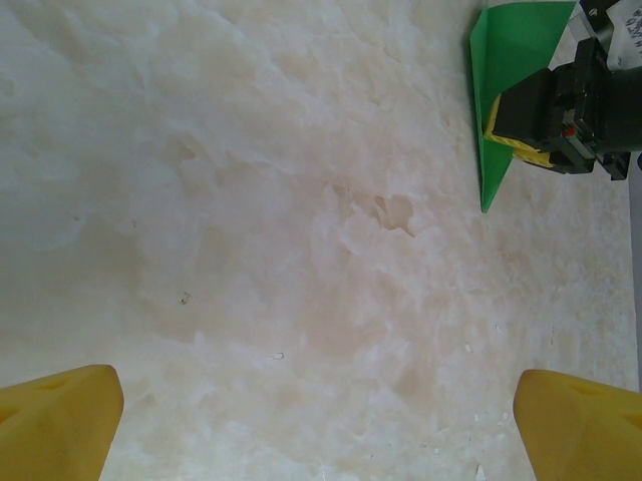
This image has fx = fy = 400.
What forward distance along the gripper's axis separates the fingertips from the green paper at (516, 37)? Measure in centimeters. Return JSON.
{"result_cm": 32.3}
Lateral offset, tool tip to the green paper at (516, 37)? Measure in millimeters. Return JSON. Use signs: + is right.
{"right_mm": 175}
